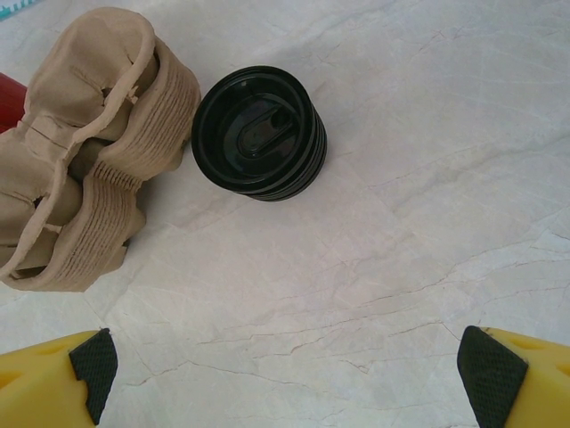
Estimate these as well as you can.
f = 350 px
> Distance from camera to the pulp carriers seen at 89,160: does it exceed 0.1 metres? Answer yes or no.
yes
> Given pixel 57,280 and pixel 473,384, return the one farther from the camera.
pixel 57,280
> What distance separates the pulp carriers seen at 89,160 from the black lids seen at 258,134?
about 0.124 metres
